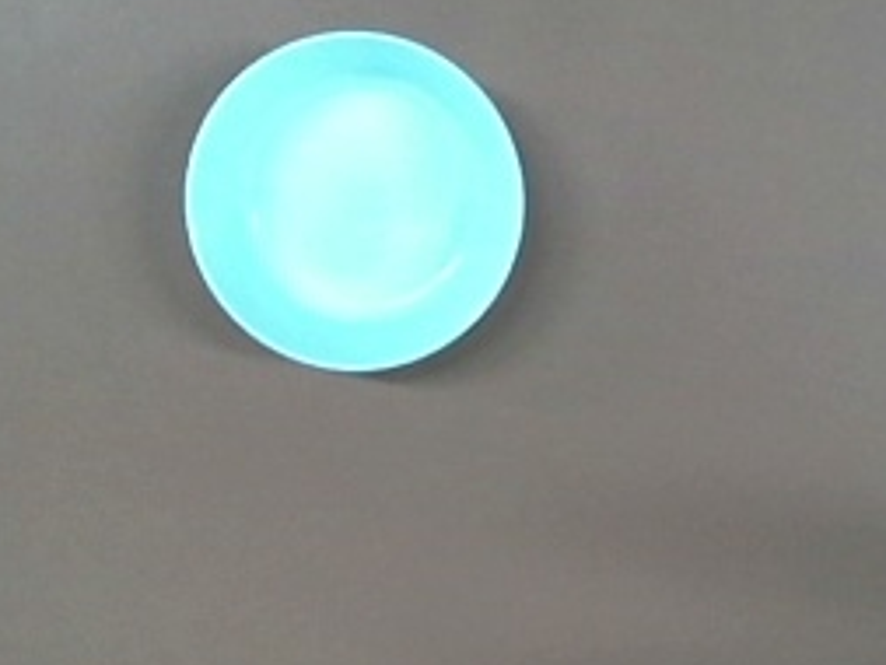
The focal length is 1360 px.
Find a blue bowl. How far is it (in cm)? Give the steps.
Position in the image: (355, 204)
Opposite edges: (183, 203), (527, 203)
Apparent span = 527 − 183 = 344 px
True span ≈ 12.6 cm
Distance = focal length × true span / apparent span = 1360 × 12.6 / 344 = 49.8 cm
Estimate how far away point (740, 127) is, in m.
0.522
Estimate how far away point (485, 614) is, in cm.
55.2
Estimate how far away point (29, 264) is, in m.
0.526
